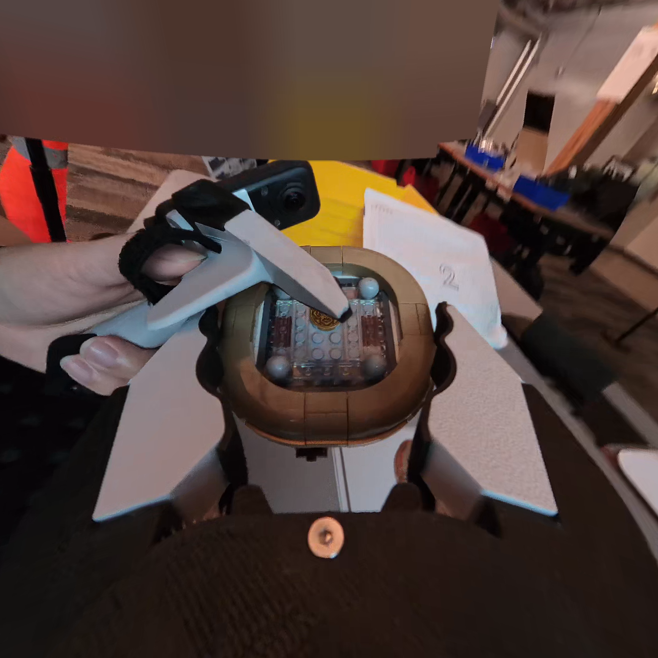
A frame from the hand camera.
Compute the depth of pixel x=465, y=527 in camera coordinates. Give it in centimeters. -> 5.2 centimeters.
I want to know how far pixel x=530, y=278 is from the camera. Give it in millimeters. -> 2137 millimeters.
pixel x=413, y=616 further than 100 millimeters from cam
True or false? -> False.
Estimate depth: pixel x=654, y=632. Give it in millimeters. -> 44 millimeters.
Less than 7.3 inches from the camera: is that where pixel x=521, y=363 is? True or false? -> False.
